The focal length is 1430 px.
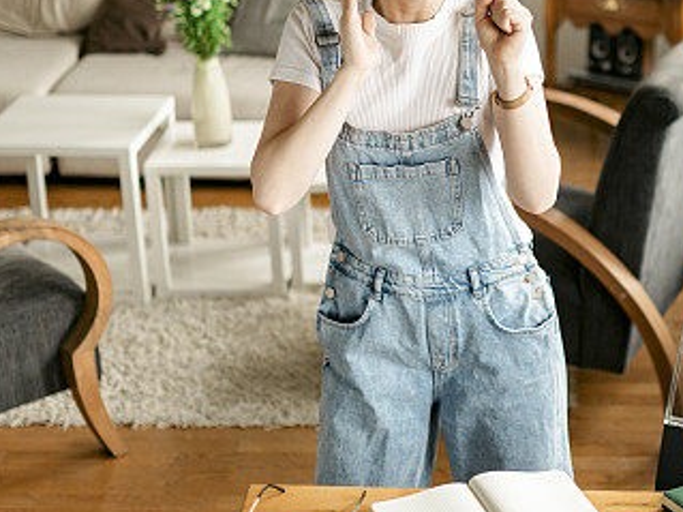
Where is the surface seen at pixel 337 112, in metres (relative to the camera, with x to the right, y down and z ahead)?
(-0.01, -0.19, 1.88)

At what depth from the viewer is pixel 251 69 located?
5.08 m

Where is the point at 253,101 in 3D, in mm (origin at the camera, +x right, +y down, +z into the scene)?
(-293, -522, 4902)

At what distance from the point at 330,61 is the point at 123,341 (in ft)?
7.13

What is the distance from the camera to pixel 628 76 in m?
5.28

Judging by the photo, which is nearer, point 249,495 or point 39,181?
point 249,495

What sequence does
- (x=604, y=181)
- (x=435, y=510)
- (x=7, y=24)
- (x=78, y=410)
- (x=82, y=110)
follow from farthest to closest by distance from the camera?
(x=7, y=24) > (x=82, y=110) > (x=78, y=410) > (x=604, y=181) > (x=435, y=510)

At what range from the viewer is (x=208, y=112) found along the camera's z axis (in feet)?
13.6

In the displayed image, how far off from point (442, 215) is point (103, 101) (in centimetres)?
271

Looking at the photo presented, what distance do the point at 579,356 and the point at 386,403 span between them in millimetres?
1311

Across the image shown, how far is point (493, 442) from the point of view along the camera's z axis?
2063 millimetres

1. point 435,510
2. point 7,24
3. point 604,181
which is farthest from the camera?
point 7,24

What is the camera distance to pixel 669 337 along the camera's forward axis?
3.10 metres

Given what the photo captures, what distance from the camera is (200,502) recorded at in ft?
10.5

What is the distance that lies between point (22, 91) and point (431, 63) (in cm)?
333

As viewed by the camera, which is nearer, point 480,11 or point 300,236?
point 480,11

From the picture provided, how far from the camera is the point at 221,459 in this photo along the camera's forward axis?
3369 millimetres

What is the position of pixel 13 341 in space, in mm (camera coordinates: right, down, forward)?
(-687, 179, 3183)

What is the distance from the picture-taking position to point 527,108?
1.92 metres

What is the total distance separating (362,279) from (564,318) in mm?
1294

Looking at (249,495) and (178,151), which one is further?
(178,151)

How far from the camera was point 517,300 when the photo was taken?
6.55 ft

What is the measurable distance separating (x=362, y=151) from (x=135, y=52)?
3.53 meters
